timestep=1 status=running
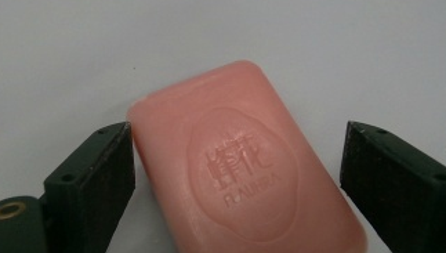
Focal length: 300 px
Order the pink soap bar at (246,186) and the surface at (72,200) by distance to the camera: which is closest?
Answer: surface at (72,200)
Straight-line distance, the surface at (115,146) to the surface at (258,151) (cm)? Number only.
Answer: 4
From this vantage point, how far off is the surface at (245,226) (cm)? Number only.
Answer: 9
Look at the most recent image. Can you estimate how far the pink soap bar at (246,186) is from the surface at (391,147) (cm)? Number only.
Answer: 4
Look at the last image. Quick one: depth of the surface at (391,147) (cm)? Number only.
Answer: 8
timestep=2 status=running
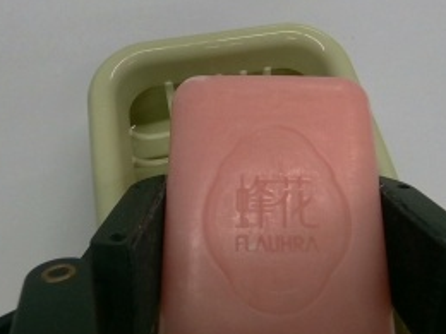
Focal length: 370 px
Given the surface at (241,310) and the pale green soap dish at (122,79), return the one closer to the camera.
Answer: surface at (241,310)
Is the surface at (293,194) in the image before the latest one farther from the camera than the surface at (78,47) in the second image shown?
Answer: no
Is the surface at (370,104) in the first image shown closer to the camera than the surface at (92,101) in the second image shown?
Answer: no
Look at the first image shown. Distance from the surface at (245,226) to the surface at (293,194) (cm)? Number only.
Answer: 2
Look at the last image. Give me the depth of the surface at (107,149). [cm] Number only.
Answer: 11
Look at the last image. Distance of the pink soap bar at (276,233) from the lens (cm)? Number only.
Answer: 8
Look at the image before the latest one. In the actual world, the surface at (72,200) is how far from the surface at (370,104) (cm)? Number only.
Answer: 13
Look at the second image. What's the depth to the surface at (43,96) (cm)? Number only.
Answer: 15
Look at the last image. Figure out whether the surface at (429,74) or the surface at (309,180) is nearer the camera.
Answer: surface at (309,180)
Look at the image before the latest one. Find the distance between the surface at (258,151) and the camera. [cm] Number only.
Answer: 10
